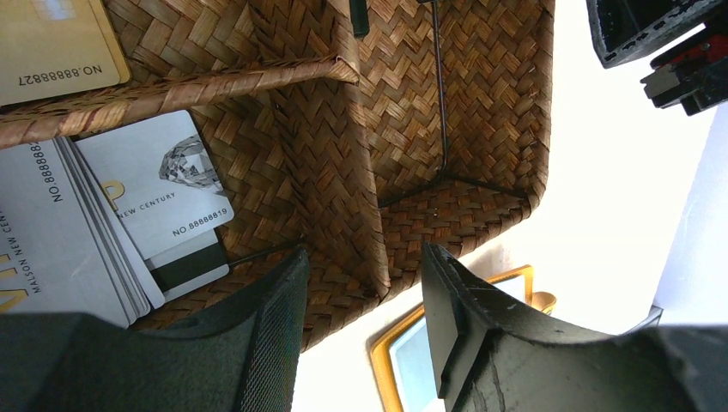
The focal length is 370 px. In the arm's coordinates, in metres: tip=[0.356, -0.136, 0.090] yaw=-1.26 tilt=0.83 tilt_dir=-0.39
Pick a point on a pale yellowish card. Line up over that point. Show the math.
Pale yellowish card: pixel (102, 17)
Where the gripper would land: (361, 249)
Offset right in the picture ≈ -0.075 m
Offset up in the picture ≈ 0.089 m
Picture right, in the arm's axes = (cos(yaw), sin(yaw)) = (cos(-1.26), sin(-1.26)) = (0.306, -0.952)
Picture up, in the arm's axes = (-sin(yaw), cos(yaw)) = (0.952, 0.306)
Move = offset right × picture right + offset up × picture up = -0.075 × (0.306, -0.952) + 0.089 × (0.952, 0.306) = (0.062, 0.099) m
Goal = tip + move = (0.356, -0.136) + (0.062, 0.099) = (0.418, -0.037) m
Distance to move = √(0.062² + 0.099²) = 0.117 m
Already lined up (within 0.02 m)? 0.117 ≥ 0.02, so no
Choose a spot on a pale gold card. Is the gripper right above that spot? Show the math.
Pale gold card: pixel (57, 62)
Where the gripper would land: (361, 249)
Offset right in the picture ≈ -0.091 m
Offset up in the picture ≈ 0.073 m
Picture right, in the arm's axes = (cos(yaw), sin(yaw)) = (cos(-1.26), sin(-1.26)) = (0.306, -0.952)
Picture up, in the arm's axes = (-sin(yaw), cos(yaw)) = (0.952, 0.306)
Move = offset right × picture right + offset up × picture up = -0.091 × (0.306, -0.952) + 0.073 × (0.952, 0.306) = (0.042, 0.109) m
Goal = tip + move = (0.356, -0.136) + (0.042, 0.109) = (0.398, -0.027) m
Distance to move = √(0.042² + 0.109²) = 0.117 m
Lined up (within 0.02 m)? 0.117 ≥ 0.02, so no
